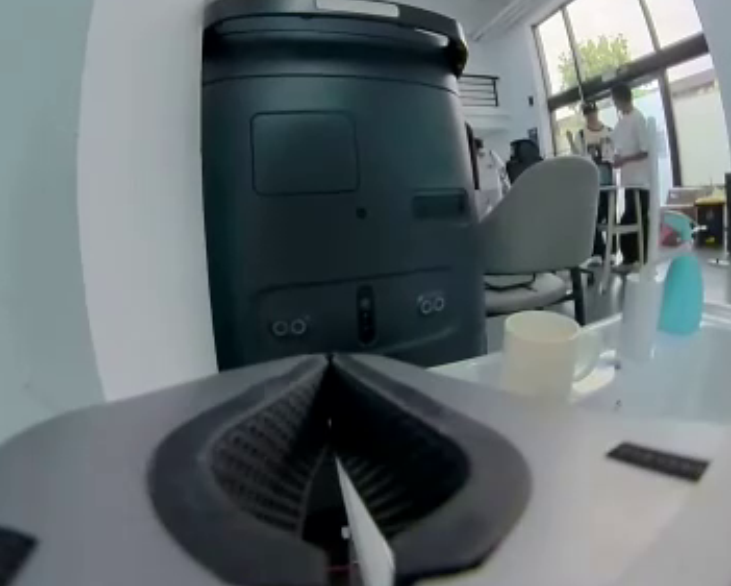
Q1. Is point (x=459, y=397) or point (x=446, y=184) the nearer one?
A1. point (x=459, y=397)

Q2. Estimate depth: point (x=78, y=71). Give it in inches. Digits only.
A2. 3.5

Q3. Could you estimate how far point (x=552, y=38) is from the camera in inches? Digits only.
A3. 165.3

Q4. What's nearer the camera in this picture, point (x=136, y=163) or point (x=44, y=209)?
A4. point (x=44, y=209)

Q5. How far away from the viewer does point (x=613, y=132) sit in inches? Digits only.
A5. 85.6

Q6. Judging from the image, how far is point (x=44, y=209) from point (x=136, y=163) in inches? Digits only.
A6. 3.0

